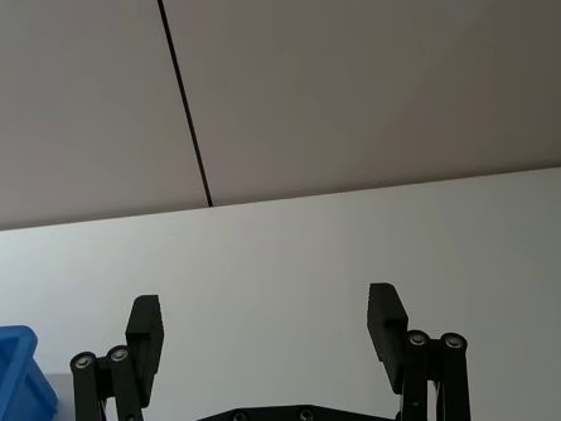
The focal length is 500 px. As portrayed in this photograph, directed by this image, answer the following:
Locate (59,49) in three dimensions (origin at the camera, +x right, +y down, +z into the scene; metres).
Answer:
(-0.203, -0.148, 0.436)

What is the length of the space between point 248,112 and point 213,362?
0.236 m

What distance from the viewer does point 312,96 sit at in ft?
1.570

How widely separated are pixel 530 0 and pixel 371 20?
0.136m

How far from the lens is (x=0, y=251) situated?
20.41 inches

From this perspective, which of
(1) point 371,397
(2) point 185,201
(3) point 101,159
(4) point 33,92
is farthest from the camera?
(2) point 185,201

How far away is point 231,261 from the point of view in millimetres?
477

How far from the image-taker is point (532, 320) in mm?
403

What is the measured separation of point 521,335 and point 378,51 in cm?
26.5

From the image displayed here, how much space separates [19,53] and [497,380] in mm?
480

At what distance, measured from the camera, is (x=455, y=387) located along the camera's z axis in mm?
147

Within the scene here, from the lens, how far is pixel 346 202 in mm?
525

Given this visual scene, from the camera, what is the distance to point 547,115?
0.501 m

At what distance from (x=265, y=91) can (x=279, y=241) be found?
0.480ft

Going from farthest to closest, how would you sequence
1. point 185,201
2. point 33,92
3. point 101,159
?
point 185,201 → point 101,159 → point 33,92

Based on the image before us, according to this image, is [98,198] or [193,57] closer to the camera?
[193,57]

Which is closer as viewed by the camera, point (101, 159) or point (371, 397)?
point (371, 397)

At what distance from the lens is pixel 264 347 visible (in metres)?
0.403

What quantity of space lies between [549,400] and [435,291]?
110mm

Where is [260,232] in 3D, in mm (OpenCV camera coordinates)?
(-21, 22, 502)

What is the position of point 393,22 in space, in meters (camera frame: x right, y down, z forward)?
(0.100, -0.167, 0.434)

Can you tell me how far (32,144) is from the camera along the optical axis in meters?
0.498
